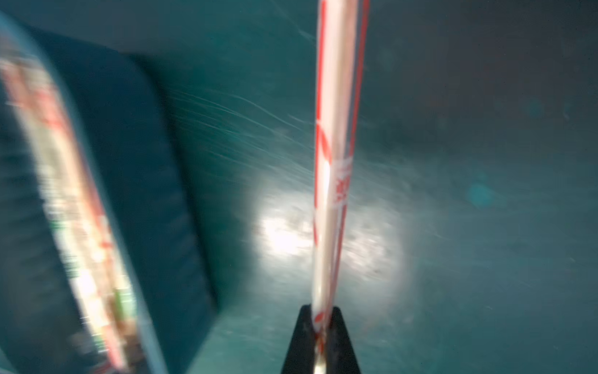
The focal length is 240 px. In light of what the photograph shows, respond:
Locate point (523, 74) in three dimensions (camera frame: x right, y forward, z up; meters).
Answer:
(0.105, 0.110, 0.049)

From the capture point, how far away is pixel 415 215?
141mm

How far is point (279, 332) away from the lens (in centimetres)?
19.8

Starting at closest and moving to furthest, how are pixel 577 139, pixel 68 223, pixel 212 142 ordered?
1. pixel 577 139
2. pixel 212 142
3. pixel 68 223

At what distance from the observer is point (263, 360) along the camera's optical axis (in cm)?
21.3

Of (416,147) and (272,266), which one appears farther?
(272,266)

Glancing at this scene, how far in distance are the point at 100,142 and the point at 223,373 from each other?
21.7cm

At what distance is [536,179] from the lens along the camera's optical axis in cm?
12.0

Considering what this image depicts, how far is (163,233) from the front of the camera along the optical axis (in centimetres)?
15.6

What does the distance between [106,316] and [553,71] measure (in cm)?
32.4

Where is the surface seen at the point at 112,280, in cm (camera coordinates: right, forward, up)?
(-14.6, 19.7, -6.9)

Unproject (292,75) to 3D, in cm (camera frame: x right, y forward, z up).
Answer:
(-0.4, 13.9, 5.9)

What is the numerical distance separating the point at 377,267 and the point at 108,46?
0.729ft

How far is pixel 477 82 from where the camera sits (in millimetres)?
116

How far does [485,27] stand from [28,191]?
0.339 metres

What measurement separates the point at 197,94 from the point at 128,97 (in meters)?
0.036

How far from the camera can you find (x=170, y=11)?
14.7 cm

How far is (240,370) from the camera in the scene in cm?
22.4

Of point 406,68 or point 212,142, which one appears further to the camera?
point 212,142

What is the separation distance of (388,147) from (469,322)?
118 millimetres

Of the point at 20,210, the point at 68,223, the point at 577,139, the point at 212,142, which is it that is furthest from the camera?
the point at 20,210

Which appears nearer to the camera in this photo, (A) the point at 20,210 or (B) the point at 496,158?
(B) the point at 496,158

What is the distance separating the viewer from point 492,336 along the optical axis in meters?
0.149
